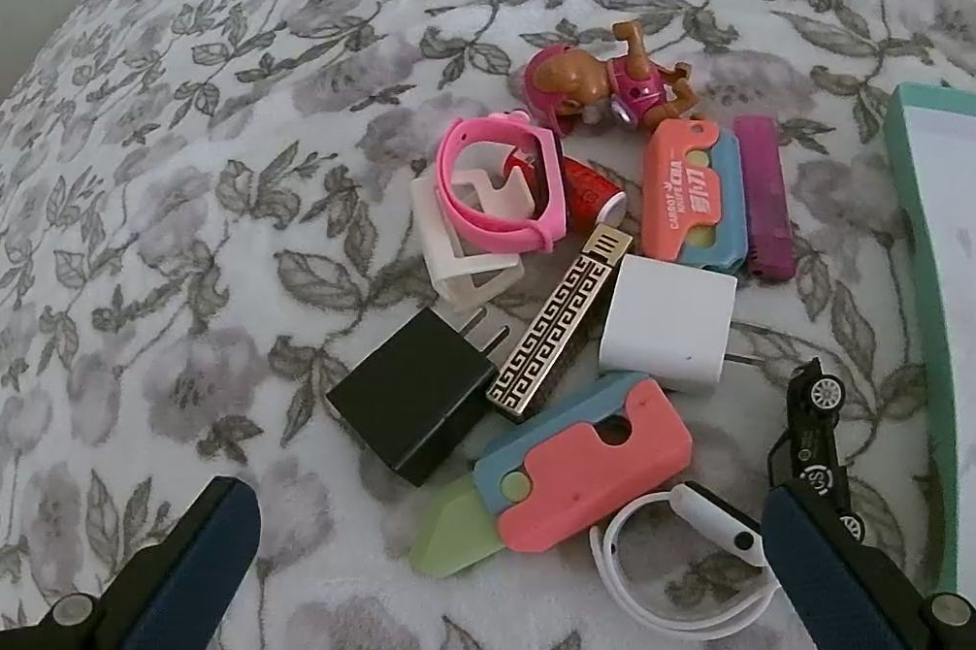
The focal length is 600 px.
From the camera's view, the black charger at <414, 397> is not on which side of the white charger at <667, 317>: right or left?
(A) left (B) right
(B) right
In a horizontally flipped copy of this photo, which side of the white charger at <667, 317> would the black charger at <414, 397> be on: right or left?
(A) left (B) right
(B) right
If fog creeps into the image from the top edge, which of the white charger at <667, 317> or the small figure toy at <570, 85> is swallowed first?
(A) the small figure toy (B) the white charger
(A) the small figure toy
